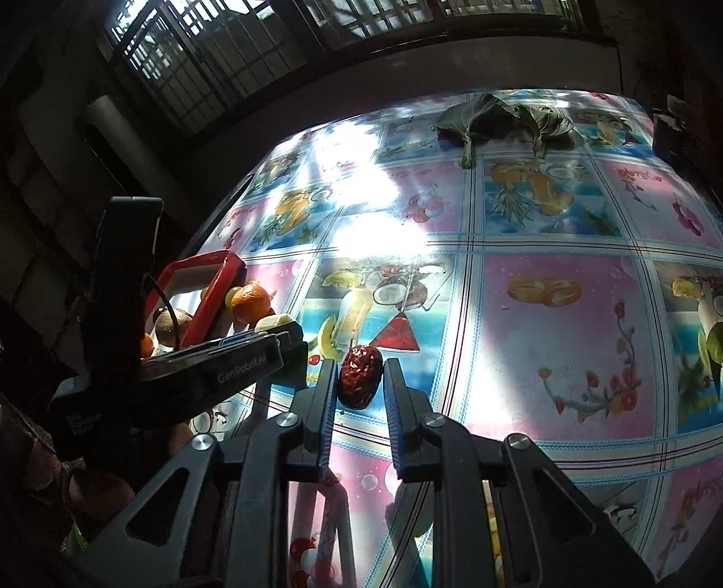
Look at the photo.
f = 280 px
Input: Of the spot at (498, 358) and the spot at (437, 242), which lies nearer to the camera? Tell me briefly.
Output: The spot at (498, 358) is closer to the camera.
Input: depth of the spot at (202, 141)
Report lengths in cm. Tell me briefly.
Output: Somewhere near 143.4 cm.
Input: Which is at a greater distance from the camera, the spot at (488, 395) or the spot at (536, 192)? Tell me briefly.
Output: It would be the spot at (536, 192).
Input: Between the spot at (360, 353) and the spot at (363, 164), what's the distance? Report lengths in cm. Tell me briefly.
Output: Best guess: 31.0 cm.
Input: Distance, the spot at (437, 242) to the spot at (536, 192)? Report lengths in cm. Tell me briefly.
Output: Straight line: 11.1 cm.
